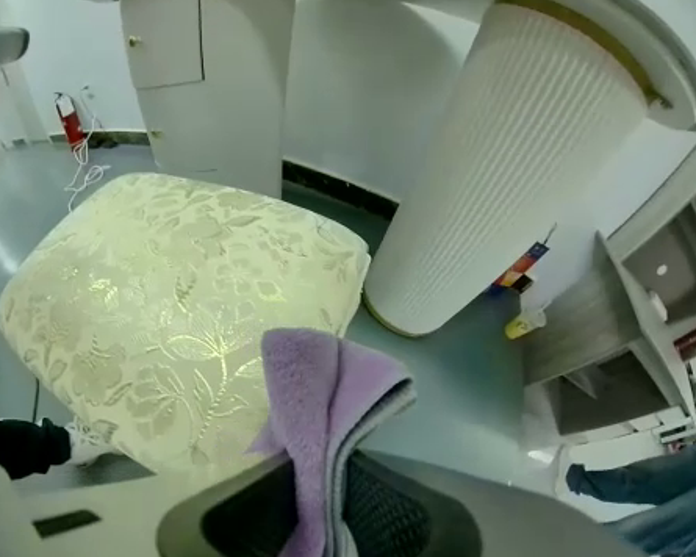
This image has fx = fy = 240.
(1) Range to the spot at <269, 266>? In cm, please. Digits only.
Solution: 17.0
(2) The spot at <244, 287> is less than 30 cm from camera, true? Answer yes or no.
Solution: Yes.
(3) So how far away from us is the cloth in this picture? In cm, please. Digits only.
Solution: 8.8
